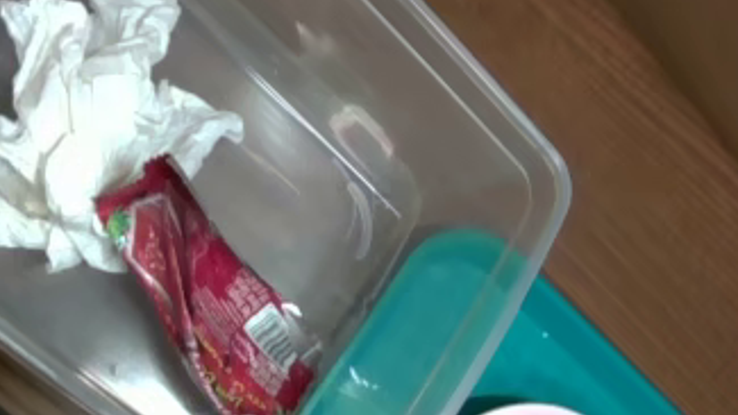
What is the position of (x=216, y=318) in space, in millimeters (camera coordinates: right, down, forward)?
(-63, 46, 300)

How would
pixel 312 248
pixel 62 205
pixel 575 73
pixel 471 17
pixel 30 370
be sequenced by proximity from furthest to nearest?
1. pixel 575 73
2. pixel 471 17
3. pixel 312 248
4. pixel 30 370
5. pixel 62 205

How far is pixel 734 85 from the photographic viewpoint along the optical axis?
49.8 cm

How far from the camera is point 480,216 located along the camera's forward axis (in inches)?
14.75

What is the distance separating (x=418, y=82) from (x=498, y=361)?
172 mm

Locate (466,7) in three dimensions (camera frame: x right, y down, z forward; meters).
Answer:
(0.051, -0.111, 0.444)

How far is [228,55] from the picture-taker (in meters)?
0.356

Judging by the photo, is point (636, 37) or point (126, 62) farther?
point (636, 37)

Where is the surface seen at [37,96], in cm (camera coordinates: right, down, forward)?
(-12.3, -4.2, 26.2)

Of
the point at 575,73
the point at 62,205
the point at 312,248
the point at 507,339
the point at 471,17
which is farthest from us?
the point at 575,73

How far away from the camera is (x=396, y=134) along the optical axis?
1.196 ft

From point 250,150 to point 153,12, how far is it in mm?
81

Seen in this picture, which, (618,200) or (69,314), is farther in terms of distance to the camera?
(618,200)

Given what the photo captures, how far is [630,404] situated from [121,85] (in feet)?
1.123

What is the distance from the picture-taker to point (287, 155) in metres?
0.363

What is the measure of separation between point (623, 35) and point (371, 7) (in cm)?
25.9

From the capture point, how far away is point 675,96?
520 mm

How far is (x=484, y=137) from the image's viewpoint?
0.319m

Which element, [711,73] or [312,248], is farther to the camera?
[711,73]

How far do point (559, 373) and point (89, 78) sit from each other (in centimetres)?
30.2

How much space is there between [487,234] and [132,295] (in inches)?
7.17

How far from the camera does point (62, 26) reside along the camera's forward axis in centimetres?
27.6

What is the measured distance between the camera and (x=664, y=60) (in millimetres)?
514
